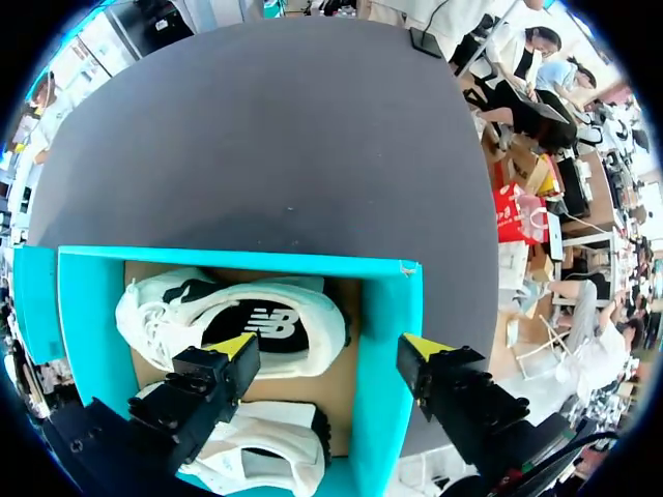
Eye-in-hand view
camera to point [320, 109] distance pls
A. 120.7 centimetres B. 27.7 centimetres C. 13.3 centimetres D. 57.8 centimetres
B
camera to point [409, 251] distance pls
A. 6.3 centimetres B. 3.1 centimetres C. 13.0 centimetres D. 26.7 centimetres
D
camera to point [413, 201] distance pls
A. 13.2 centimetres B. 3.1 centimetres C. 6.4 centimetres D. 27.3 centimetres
D
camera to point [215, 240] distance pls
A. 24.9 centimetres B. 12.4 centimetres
A
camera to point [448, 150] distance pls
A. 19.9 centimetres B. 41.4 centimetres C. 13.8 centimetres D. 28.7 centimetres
D
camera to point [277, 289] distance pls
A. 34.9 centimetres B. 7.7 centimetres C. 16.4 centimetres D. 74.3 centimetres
C
